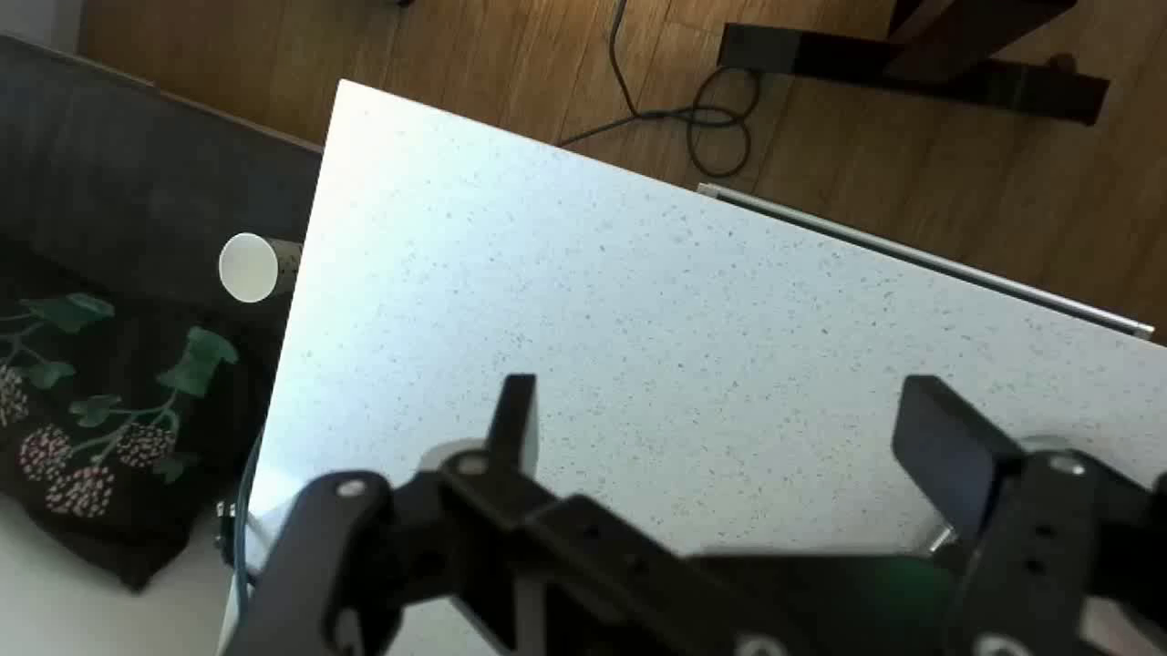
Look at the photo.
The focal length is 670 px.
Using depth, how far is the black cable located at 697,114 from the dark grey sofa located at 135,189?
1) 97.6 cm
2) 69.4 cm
1) 97.6 cm

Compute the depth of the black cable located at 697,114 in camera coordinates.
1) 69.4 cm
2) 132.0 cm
2) 132.0 cm

